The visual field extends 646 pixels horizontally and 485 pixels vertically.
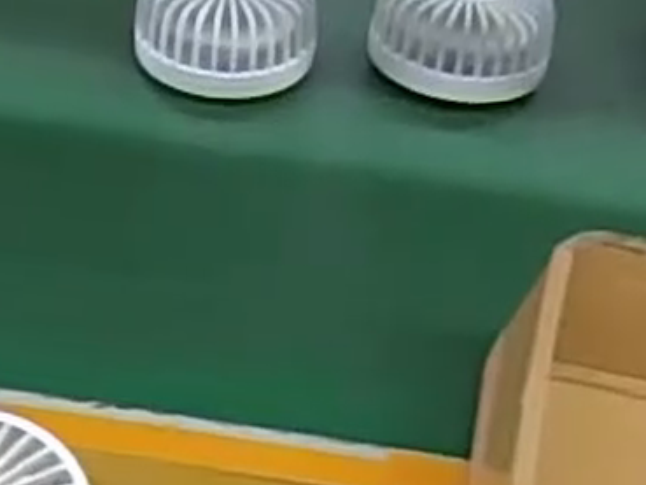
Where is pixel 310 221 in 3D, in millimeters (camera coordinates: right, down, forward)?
(-6, -9, 597)

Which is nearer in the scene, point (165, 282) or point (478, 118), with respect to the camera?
point (165, 282)

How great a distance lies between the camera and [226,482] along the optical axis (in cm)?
45.3

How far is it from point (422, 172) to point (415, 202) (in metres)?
0.017

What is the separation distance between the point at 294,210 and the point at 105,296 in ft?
0.308

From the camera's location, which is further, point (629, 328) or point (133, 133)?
point (133, 133)

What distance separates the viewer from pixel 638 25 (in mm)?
704

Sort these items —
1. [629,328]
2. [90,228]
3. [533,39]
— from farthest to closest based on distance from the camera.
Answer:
1. [533,39]
2. [90,228]
3. [629,328]

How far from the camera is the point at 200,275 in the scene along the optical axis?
1.907 feet

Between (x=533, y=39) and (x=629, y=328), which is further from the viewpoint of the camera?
(x=533, y=39)

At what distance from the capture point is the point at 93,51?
642mm

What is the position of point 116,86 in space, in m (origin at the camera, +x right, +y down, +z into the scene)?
(-0.098, -0.074, 0.621)

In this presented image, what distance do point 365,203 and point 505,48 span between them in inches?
4.16

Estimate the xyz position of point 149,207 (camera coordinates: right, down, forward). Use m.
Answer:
(-0.077, -0.016, 0.578)

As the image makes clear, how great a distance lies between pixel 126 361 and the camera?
1.873 feet

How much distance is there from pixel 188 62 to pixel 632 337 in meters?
0.255

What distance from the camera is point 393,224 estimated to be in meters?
0.607

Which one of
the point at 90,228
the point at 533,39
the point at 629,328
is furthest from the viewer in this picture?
the point at 533,39

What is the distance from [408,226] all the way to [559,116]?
112 mm

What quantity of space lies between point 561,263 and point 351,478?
105mm

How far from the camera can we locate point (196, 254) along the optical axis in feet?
1.909

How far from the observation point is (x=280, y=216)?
59.2 centimetres

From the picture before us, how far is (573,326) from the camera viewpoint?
1.538ft
